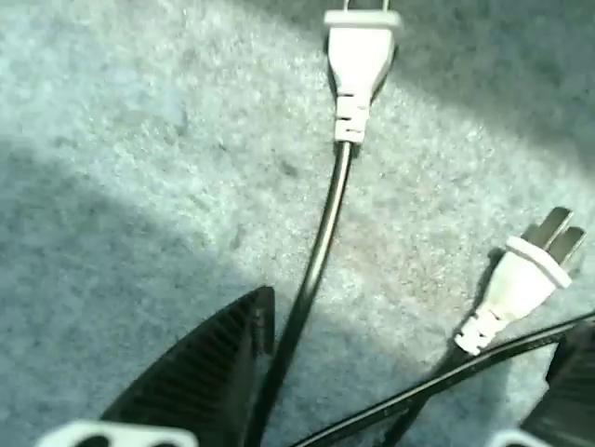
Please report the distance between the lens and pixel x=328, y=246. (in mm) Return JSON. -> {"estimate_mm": 139}
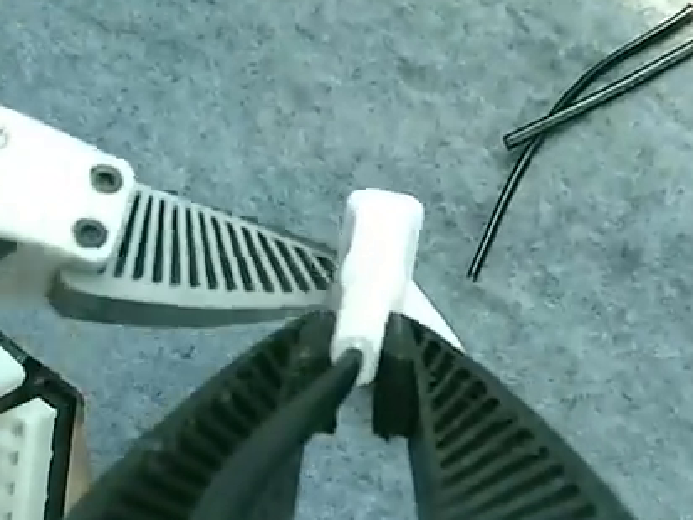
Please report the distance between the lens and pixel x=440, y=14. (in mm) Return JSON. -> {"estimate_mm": 271}
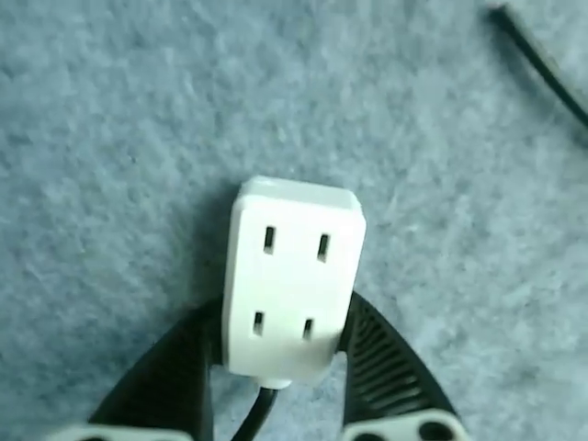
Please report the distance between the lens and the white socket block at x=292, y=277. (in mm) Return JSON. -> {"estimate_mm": 93}
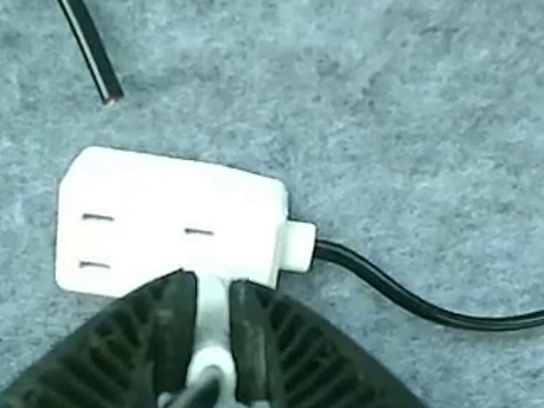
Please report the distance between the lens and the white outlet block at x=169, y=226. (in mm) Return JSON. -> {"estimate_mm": 163}
